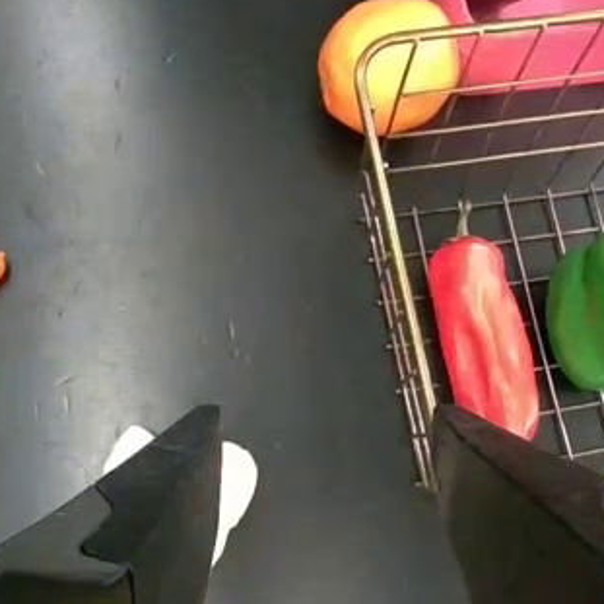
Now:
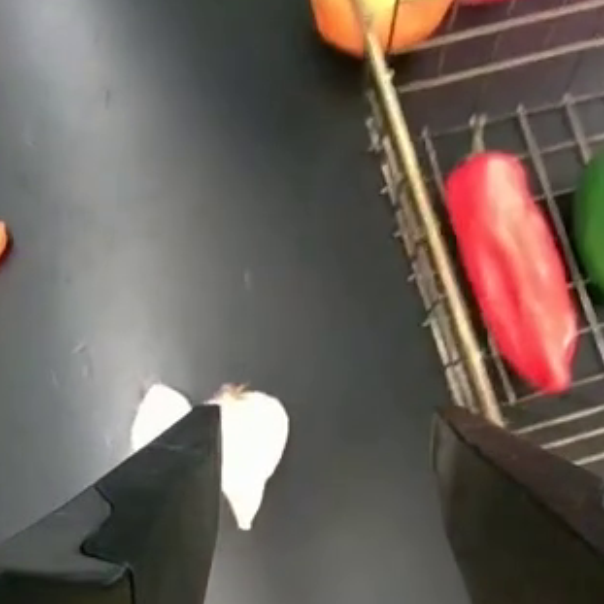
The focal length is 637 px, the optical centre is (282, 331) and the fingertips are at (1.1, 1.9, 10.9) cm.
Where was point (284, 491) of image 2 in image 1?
[252, 538]
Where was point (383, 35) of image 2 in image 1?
[383, 120]
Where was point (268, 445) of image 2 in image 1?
[237, 495]
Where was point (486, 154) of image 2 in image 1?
[469, 238]
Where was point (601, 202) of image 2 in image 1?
[571, 295]
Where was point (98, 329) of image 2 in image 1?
[84, 363]
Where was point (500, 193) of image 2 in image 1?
[478, 276]
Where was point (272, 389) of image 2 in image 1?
[247, 439]
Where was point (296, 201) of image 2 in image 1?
[286, 260]
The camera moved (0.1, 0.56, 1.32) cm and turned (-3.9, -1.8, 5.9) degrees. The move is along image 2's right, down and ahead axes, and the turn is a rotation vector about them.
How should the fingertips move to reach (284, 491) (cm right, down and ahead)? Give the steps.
Same point in image 1: (252, 538)
Lens distortion: small
Without the rotation = (252, 538) rotated by (3.9, 1.8, -5.9) degrees = (291, 492)
Shift in x = 291 - 284 = 7 px, too small to triangulate
Estimated depth ~ 31.9 cm
Right of the camera = (x - centre x) * depth / focal length = (284 - 282) * 31.9 / 637 = 0.1 cm
Down from the camera = (y - centre y) * depth / focal length = (491 - 331) * 31.9 / 637 = 8.0 cm
From the fingertips = (right, down, depth) - fingertips = (0.1, 8.0, 31.9) - (1.1, 1.9, 10.9) = (-1.0, 6.1, 21.0) cm
Would the fingertips close on that exact spot? no
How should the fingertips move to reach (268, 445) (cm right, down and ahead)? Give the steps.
Same point in image 1: (237, 495)
Lens distortion: small
Without the rotation = (237, 495) rotated by (3.9, 1.8, -5.9) degrees = (272, 452)
Shift in y = 452 - 445 = 7 px, too small to triangulate
Estimated depth ~ 28.6 cm
Right of the camera = (x - centre x) * depth / focal length = (268 - 282) * 28.6 / 637 = -0.6 cm
Down from the camera = (y - centre y) * depth / focal length = (445 - 331) * 28.6 / 637 = 5.1 cm
From the fingertips = (right, down, depth) - fingertips = (-0.6, 5.1, 28.6) - (1.1, 1.9, 10.9) = (-1.7, 3.2, 17.7) cm
Would the fingertips close on that exact spot? no
